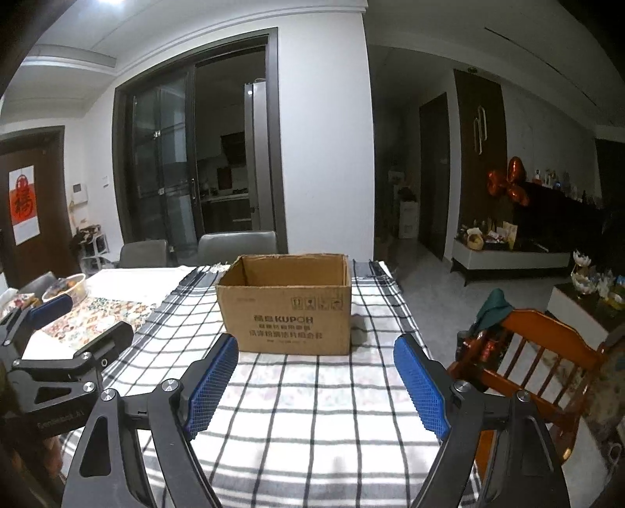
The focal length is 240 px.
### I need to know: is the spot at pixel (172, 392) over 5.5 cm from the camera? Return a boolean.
true

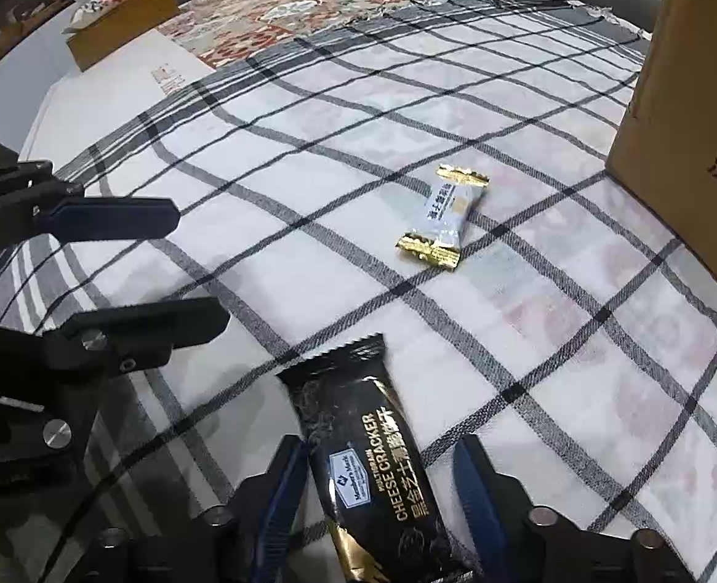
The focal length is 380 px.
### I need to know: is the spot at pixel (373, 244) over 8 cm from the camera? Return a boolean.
true

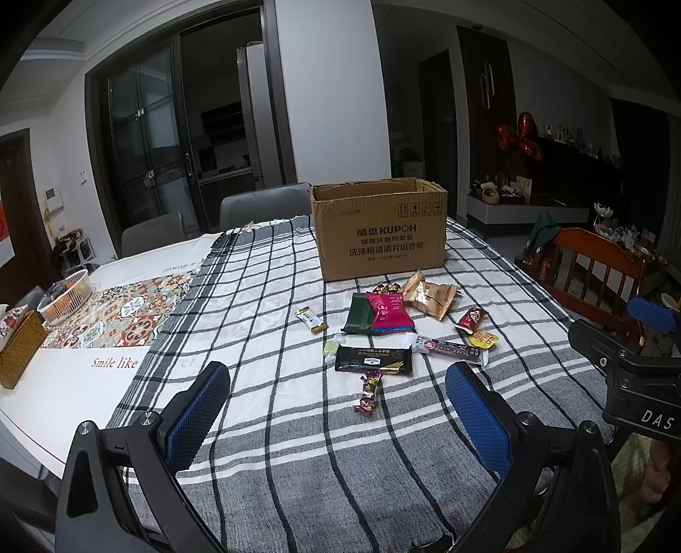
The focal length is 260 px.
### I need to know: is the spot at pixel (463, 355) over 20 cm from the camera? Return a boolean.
true

